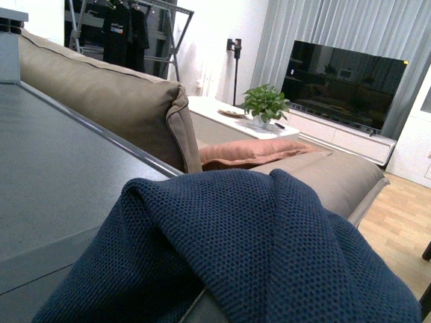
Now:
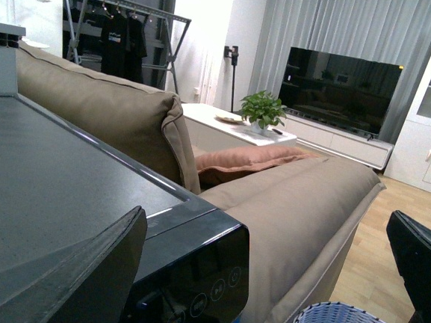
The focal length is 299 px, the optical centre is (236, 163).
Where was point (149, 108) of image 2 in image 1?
[153, 98]
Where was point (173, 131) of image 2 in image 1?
[178, 122]
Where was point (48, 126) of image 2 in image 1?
[51, 114]
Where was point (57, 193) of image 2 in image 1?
[62, 180]
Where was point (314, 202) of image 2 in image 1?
[320, 195]
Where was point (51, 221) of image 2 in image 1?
[57, 209]
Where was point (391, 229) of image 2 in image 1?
on the gripper
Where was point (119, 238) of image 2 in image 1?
on the gripper
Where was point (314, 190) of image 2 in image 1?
[319, 183]
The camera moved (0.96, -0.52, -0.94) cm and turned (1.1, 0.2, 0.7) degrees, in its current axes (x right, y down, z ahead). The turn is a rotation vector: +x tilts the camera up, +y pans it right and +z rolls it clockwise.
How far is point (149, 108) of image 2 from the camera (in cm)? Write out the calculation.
In image 1: (153, 98)
Lens distortion: small
Without the rotation = (153, 98) rotated by (-1.1, -0.2, -0.7) degrees = (151, 105)
Parallax in y = 105 − 108 = -3 px, too small to triangulate
Depth by eye ≈ 63.2 cm
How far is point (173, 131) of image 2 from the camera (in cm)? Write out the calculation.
In image 1: (178, 122)
Lens distortion: small
Without the rotation = (178, 122) rotated by (-1.1, -0.2, -0.7) degrees = (177, 129)
Parallax in x = 177 − 173 = 4 px, too small to triangulate
Depth by eye ≈ 65.1 cm
